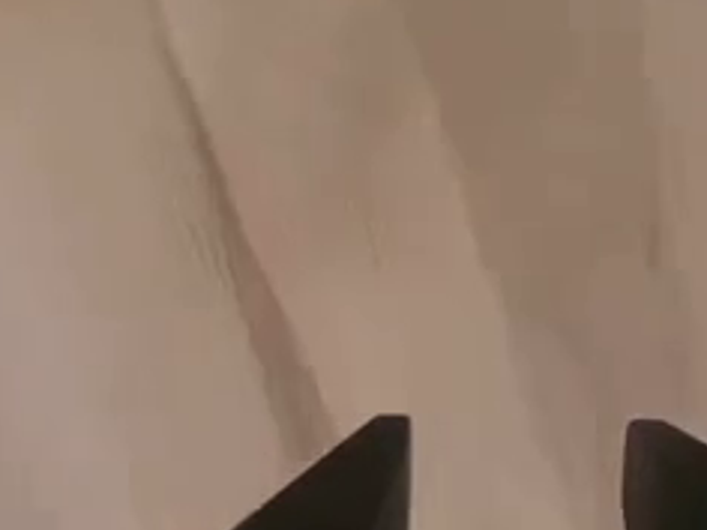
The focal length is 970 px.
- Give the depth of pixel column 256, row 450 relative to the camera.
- Roughly 22.0 cm.
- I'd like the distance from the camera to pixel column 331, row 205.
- Roughly 20.7 cm.
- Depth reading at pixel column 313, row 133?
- Roughly 20.5 cm.
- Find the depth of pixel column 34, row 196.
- Roughly 21.2 cm.
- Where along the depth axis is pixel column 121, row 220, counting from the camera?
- Roughly 21.1 cm.
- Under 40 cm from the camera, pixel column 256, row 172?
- Yes.
